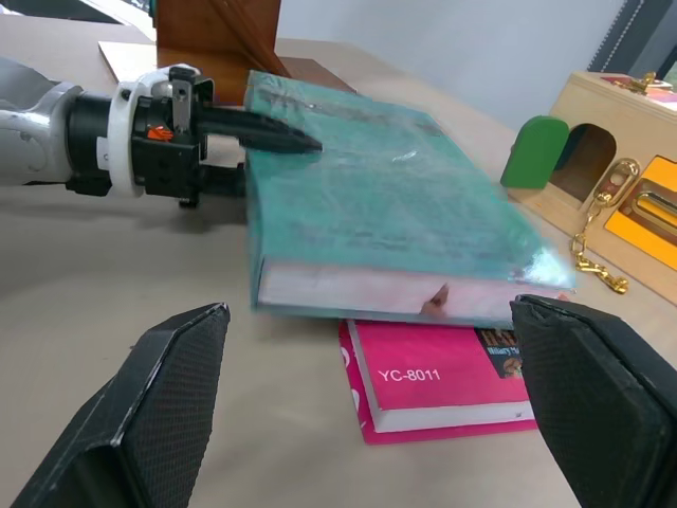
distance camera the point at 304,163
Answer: about 24.3cm
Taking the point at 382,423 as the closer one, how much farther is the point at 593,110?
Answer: about 15.3cm
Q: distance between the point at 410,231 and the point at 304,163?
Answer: about 7.7cm
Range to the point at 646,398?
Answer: about 6.0cm
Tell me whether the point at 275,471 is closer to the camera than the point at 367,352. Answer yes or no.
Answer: yes
